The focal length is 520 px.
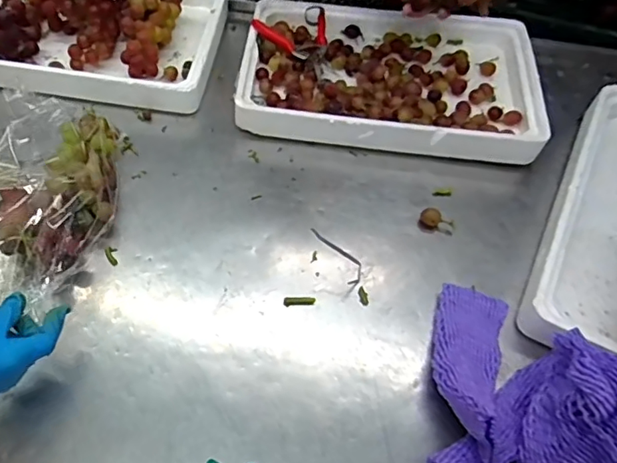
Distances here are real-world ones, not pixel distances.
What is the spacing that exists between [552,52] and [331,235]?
0.678 meters

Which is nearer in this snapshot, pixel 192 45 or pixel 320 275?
pixel 320 275

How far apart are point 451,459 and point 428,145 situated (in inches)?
19.77

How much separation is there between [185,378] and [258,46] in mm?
639

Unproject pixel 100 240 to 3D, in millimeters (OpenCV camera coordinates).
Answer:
(-292, 13, 698)

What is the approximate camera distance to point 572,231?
2.564 feet

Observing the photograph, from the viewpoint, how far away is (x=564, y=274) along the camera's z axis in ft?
2.416

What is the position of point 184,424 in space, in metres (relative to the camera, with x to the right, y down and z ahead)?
(-0.143, 0.221, 0.563)

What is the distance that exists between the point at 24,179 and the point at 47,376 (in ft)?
0.818

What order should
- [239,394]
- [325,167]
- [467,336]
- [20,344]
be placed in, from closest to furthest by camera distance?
[20,344] < [239,394] < [467,336] < [325,167]

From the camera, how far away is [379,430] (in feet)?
1.938

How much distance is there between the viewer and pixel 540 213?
84.8 cm

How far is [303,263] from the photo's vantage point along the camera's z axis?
2.381ft

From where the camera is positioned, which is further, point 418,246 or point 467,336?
point 418,246

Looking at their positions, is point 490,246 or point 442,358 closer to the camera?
point 442,358

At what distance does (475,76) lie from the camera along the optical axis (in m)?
1.044

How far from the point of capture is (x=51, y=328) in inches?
20.47

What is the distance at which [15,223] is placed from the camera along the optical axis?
0.604 metres

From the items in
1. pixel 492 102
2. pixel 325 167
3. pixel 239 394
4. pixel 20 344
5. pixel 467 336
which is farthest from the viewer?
pixel 492 102

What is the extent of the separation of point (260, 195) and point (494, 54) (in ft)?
1.860

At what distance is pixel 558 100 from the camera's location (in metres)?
1.130

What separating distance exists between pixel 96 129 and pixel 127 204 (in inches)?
4.56

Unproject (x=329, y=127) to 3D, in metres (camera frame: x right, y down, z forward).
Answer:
(0.028, -0.160, 0.856)
